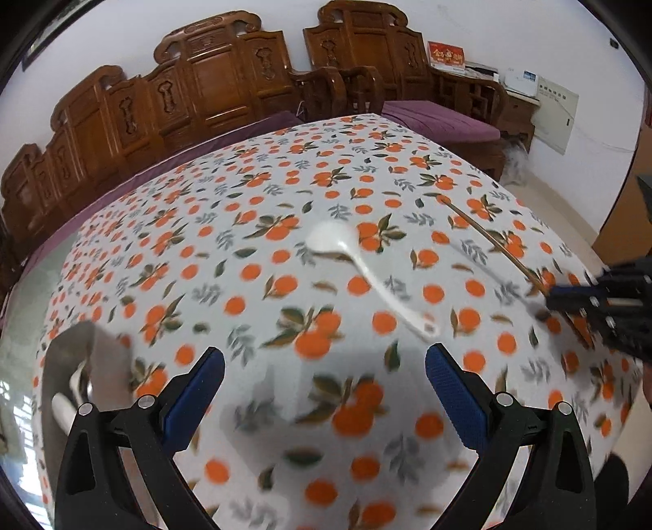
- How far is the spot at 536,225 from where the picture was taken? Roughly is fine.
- 254 millimeters
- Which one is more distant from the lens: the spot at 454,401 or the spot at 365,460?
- the spot at 365,460
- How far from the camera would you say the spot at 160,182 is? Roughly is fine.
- 447 millimeters
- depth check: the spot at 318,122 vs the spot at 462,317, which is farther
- the spot at 318,122
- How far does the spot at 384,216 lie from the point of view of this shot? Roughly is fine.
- 280 millimeters
